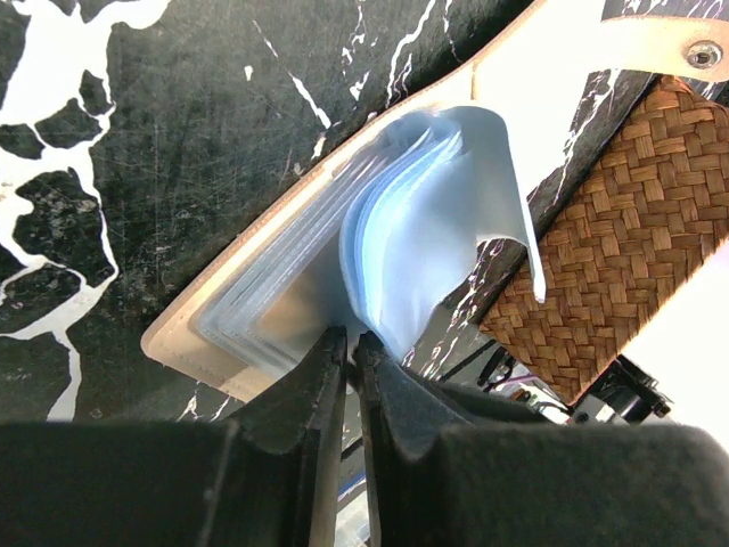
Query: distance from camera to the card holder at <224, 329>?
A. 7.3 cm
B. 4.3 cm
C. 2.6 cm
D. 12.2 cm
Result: D
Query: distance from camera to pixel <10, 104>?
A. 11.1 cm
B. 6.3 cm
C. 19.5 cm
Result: B
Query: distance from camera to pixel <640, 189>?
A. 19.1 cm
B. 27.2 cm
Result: B
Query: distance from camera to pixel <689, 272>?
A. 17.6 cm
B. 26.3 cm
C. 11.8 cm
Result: B
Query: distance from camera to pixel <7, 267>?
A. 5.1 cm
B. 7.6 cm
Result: B
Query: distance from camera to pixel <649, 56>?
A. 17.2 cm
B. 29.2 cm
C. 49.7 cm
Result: A
